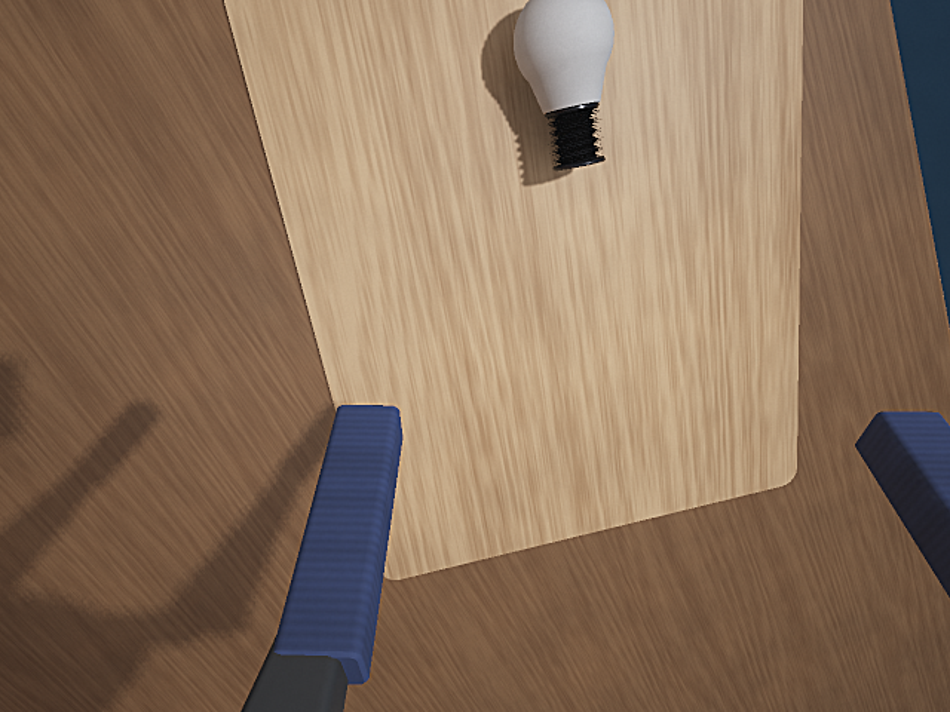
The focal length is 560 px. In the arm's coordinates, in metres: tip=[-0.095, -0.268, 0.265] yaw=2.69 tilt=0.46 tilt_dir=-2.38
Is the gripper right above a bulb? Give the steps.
Bulb: pixel (566, 70)
Spot straight below the gripper: (462, 260)
Gap right in the picture ≈ 0.039 m
Gap up in the picture ≈ 0.086 m
Picture right, in the arm's axes = (cos(yaw), sin(yaw)) = (cos(2.69), sin(2.69)) = (-0.900, 0.436)
Picture up, in the arm's axes = (-sin(yaw), cos(yaw)) = (-0.436, -0.900)
Move = gap right · picture right + gap up · picture up = 0.039 · (-0.900, 0.436) + 0.086 · (-0.436, -0.900) = (-0.073, -0.060) m
Goal = tip + move = (-0.095, -0.268) + (-0.073, -0.060) = (-0.168, -0.328) m
Distance to move = √((-0.073)² + (-0.060)²) = 0.094 m
Lined up (within 0.02 m)? 0.094 ≥ 0.02, so no
